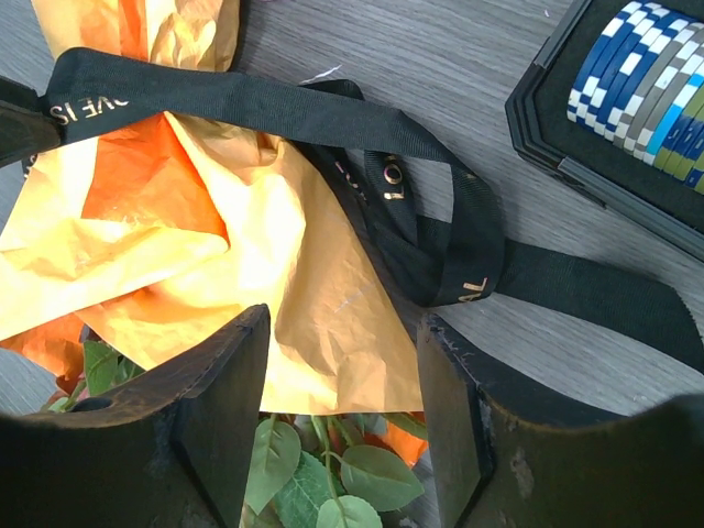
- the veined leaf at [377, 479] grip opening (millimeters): 25
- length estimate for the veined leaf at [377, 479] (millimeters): 39
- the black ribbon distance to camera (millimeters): 215
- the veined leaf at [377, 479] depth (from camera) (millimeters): 226
